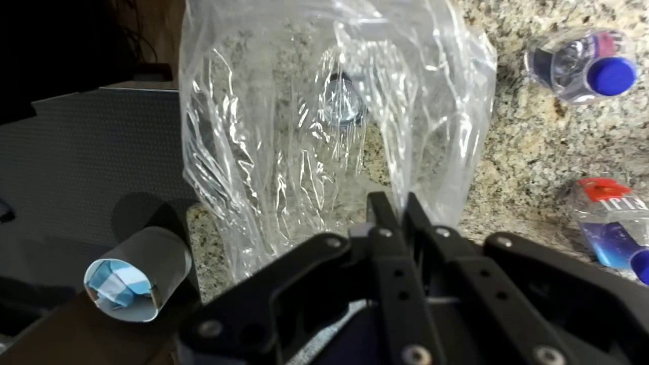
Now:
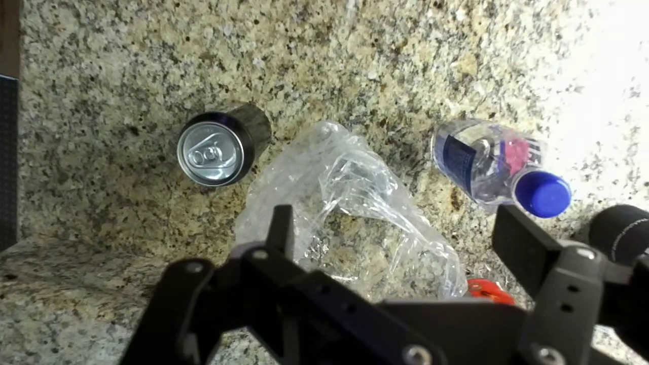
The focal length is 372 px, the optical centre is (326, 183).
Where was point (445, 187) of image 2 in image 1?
[546, 97]
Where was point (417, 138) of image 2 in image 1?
[511, 59]
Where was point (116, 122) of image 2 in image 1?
[272, 99]
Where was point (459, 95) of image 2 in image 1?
[548, 9]
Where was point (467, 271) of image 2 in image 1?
[582, 173]
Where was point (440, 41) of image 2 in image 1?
out of view
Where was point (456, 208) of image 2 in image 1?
[561, 115]
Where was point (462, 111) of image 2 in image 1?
[553, 23]
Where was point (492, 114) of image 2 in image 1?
[586, 19]
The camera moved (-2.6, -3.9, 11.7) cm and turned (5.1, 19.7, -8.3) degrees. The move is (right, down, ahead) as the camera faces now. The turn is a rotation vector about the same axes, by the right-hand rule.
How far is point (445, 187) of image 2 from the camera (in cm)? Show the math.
Same point in image 1: (546, 97)
Lens distortion: small
Without the rotation = (546, 97) rotated by (-5.1, -19.7, 8.3) degrees = (402, 160)
Disparity in x = 402 - 445 = -43 px
Pixels from centre = 402 - 326 = 76 px
Depth = (focal length * move right - pixels from centre * move ahead) / disparity = (372 * (-2.6) - 76 * 11.7) / (-43) = (-967.2 - 889.2) / (-43) = -1856.4 / (-43) = 43.2 cm
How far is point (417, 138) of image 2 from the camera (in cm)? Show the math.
Same point in image 1: (511, 59)
Lens distortion: small
Without the rotation = (511, 59) rotated by (-5.1, -19.7, 8.3) degrees = (379, 121)
Disparity in x = 379 - 417 = -38 px
Pixels from centre = 379 - 326 = 53 px
Depth = (focal length * move right - pixels from centre * move ahead) / disparity = (372 * (-2.6) - 53 * 11.7) / (-38) = (-967.2 - 620.1) / (-38) = -1587.3 / (-38) = 41.8 cm
